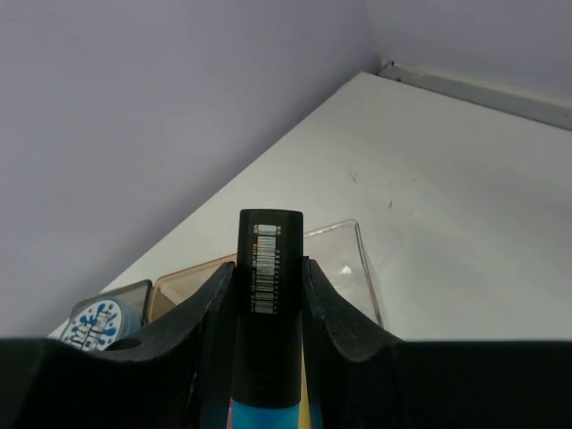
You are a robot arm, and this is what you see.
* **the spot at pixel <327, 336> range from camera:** 3 inches
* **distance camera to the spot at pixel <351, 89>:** 18 inches
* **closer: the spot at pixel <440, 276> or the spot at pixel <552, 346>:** the spot at pixel <552, 346>
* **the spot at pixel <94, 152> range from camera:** 15 inches
